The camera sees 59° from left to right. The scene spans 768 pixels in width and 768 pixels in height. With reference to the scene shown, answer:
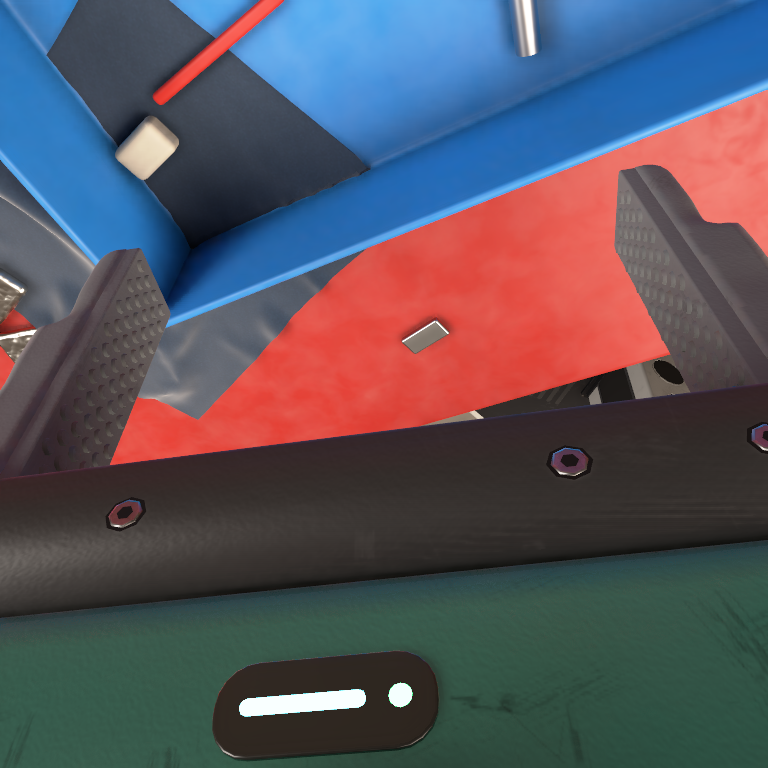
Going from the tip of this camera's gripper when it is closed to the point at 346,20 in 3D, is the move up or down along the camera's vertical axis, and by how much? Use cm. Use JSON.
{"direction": "up", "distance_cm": 24.5}

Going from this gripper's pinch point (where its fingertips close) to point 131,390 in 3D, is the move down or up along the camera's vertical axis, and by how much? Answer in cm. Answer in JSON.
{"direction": "down", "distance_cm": 3.4}

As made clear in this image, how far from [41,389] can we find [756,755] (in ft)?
0.39

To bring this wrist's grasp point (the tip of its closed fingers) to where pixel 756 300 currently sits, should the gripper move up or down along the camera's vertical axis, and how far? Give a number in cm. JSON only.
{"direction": "down", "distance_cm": 2.0}

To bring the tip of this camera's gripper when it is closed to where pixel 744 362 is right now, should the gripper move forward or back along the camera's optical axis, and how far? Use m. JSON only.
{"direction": "back", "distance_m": 0.064}

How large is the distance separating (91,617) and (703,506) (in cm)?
6.2

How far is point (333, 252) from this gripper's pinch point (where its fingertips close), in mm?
365

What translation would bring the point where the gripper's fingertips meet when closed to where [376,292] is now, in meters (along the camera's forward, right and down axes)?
(0.537, -0.006, -0.062)

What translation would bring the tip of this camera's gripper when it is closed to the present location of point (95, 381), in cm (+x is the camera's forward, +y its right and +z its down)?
(-3.0, -5.5, 3.2)

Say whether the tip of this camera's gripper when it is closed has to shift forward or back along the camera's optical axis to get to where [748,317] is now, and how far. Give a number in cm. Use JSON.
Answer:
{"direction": "back", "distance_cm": 5.8}

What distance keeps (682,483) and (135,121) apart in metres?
0.61

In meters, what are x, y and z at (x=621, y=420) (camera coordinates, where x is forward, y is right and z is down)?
(0.076, 0.027, 0.004)

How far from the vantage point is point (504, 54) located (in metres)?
0.53

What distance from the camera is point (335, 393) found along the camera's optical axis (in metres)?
0.80

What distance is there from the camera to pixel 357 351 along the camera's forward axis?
2.482 ft

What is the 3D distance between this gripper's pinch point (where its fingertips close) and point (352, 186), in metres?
0.45

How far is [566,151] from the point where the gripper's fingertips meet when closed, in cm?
35.0

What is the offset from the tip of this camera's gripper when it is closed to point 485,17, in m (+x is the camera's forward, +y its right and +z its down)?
(0.347, 0.078, -0.243)

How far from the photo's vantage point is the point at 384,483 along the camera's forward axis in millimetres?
75

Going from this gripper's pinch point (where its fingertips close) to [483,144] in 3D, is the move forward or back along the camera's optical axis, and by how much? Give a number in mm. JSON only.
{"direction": "forward", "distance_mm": 366}
